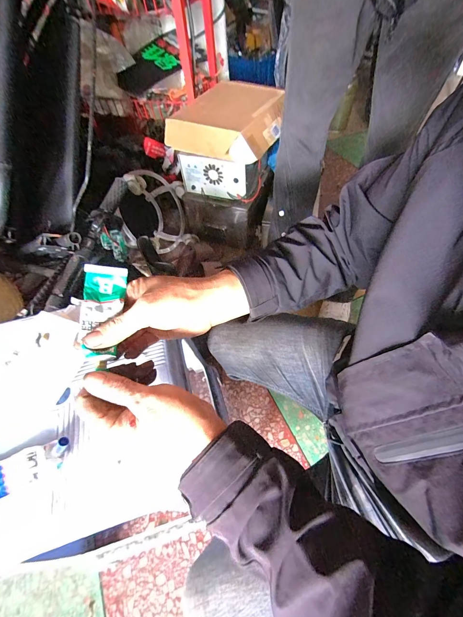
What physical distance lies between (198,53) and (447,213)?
127.4 centimetres

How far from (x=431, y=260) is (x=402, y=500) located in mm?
196

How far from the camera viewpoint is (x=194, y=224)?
3.710ft

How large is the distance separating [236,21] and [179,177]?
163.7cm

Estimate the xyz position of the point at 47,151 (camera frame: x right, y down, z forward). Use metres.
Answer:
(-0.517, -0.444, 0.826)

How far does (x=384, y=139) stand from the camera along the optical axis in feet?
1.836

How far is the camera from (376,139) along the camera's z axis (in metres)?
0.566

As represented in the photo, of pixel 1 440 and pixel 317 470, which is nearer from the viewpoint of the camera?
pixel 1 440

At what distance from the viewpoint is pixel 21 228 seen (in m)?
0.791

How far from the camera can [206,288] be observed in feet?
0.934

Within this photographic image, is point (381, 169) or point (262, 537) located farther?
point (381, 169)

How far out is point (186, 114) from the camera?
3.048 feet

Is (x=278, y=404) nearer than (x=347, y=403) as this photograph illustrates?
No

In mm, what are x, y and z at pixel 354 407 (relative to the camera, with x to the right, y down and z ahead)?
(118, 95, 251)

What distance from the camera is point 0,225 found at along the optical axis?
1.752 feet

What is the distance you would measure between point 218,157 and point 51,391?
2.573 ft

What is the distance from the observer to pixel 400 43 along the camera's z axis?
1.561 ft

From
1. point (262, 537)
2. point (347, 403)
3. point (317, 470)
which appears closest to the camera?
point (262, 537)

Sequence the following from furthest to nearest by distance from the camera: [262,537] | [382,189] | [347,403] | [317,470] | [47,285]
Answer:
[47,285] → [317,470] → [382,189] → [347,403] → [262,537]

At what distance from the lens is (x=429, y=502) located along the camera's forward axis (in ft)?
0.614

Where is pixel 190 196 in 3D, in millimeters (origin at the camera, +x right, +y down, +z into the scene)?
(-150, -417, 1051)

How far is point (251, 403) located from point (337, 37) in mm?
831

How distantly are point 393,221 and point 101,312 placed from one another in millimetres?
309
